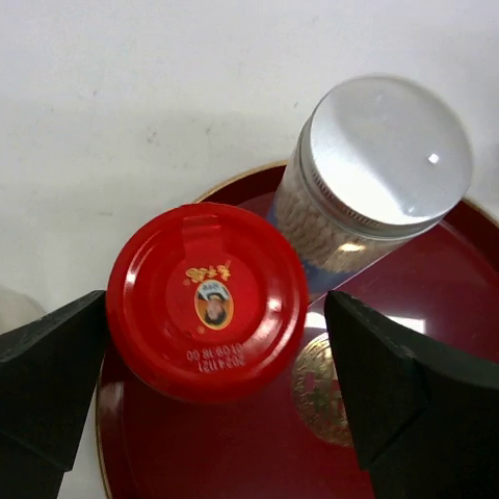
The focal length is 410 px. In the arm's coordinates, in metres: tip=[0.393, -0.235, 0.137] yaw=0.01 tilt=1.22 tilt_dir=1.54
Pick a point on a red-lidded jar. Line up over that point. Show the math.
Red-lidded jar: at (206, 301)
Spot straight below the gripper: (216, 300)
Error right in the picture ~ -0.004 m
Error up in the picture ~ -0.005 m
Picture right, in the arm's axes = (cos(yaw), sin(yaw)) = (cos(0.01), sin(0.01)) = (1.000, 0.010)
Picture up, in the arm's axes = (-sin(yaw), cos(yaw)) = (-0.010, 1.000)
Move = error right * picture right + error up * picture up = -0.004 * (1.000, 0.010) + (-0.005) * (-0.010, 1.000) = (-0.004, -0.005) m
New position = tip + move = (0.393, -0.235) + (-0.004, -0.005) = (0.389, -0.240) m
Distance to move = sqrt((-0.004)**2 + (-0.005)**2) = 0.006 m
Lined up before the move (within 0.02 m)? 0.006 < 0.02, so yes
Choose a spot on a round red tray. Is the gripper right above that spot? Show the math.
Round red tray: at (486, 312)
Spot straight below the gripper: (216, 300)
Error right in the picture ~ 0.195 m
Error up in the picture ~ 0.020 m, ignoring height (the point only appears below the landing spot because of the viewpoint)
Picture right, in the arm's axes = (cos(yaw), sin(yaw)) = (cos(0.01), sin(0.01)) = (1.000, 0.010)
Picture up, in the arm's axes = (-sin(yaw), cos(yaw)) = (-0.010, 1.000)
Move = error right * picture right + error up * picture up = 0.195 * (1.000, 0.010) + 0.020 * (-0.010, 1.000) = (0.195, 0.022) m
New position = tip + move = (0.393, -0.235) + (0.195, 0.022) = (0.588, -0.213) m
Distance to move = sqrt(0.195**2 + 0.022**2) = 0.196 m
Lined up (within 0.02 m)? 0.196 >= 0.02, so no
